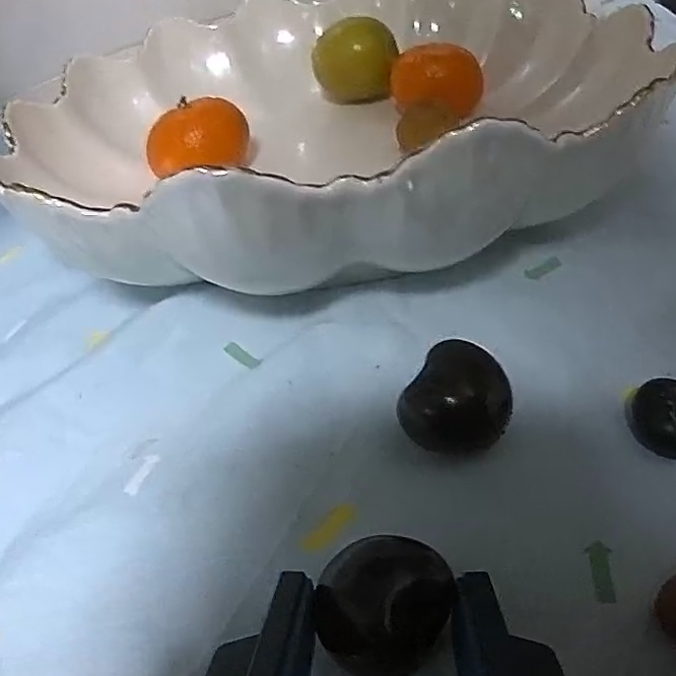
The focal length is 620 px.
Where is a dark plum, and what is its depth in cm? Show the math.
Location: (386, 605)
Endpoints: (340, 667), (423, 543)
Span in the image = √((423 - 340)² + (667 - 543)²) = 149 px
Actual span ≈ 2.9 cm
Distance = focal length · actual span / span in the image = 620 · 2.9 / 149 = 12.1 cm
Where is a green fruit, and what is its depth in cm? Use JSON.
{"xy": [355, 59], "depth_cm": 28.0}
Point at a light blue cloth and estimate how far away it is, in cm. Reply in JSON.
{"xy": [86, 503], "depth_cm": 15.7}
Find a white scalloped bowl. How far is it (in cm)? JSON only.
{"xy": [391, 219], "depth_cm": 14.9}
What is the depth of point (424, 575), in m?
0.117
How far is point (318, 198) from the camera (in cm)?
13.5
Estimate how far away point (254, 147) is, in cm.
28.1
